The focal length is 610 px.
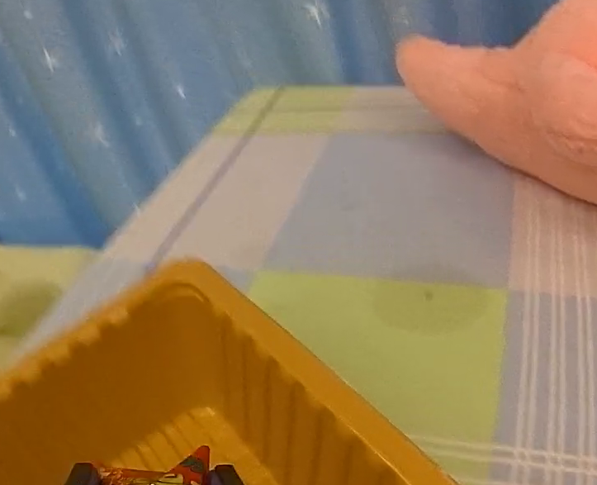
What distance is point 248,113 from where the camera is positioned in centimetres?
56.9

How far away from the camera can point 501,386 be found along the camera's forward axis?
0.906ft

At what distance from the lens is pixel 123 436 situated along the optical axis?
0.899 feet

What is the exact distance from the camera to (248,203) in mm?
439

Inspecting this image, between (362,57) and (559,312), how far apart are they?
1.225 ft

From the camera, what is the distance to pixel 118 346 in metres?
0.27

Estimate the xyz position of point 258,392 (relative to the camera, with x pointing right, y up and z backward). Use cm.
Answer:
(-1.5, -6.0, -24.5)

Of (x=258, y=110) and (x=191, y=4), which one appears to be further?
(x=191, y=4)

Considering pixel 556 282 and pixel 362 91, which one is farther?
pixel 362 91

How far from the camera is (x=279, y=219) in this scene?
416 mm

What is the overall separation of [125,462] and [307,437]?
4.13 inches

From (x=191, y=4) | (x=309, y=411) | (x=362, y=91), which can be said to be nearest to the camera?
(x=309, y=411)

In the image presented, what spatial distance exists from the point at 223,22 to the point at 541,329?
47.4cm

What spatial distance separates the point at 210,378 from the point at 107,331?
53mm

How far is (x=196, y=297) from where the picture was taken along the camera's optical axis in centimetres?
26.6

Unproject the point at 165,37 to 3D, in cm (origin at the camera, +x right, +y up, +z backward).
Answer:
(-14.1, 23.6, -66.9)

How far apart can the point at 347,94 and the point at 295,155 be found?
113mm

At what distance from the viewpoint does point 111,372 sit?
0.27 meters

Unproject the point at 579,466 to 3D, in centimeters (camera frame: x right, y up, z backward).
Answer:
(12.6, -8.8, -23.5)

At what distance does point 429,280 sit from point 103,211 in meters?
0.63

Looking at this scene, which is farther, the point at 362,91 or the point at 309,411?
the point at 362,91

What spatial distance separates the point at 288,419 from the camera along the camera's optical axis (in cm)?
23.0

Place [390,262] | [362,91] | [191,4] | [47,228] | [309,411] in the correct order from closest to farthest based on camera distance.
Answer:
[309,411] < [390,262] < [362,91] < [191,4] < [47,228]
